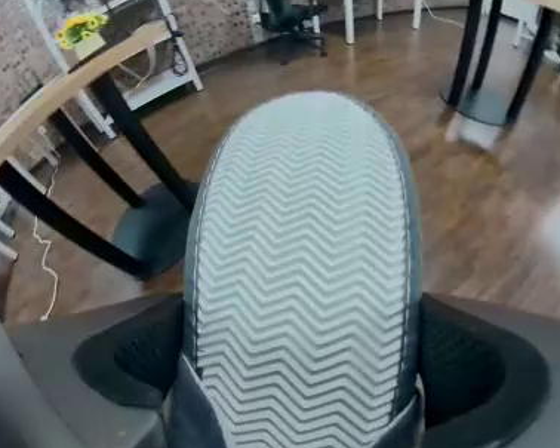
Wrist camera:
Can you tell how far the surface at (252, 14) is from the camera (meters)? Roughly 2.008 meters from the viewpoint.
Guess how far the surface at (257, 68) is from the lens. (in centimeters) Estimated at 194.6 centimeters.
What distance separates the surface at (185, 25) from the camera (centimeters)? Maybe 187.2 centimeters.
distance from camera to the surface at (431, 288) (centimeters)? 71.8 centimeters, roughly.
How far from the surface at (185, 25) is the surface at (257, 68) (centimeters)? About 107.8 centimeters.
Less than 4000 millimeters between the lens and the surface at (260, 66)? yes
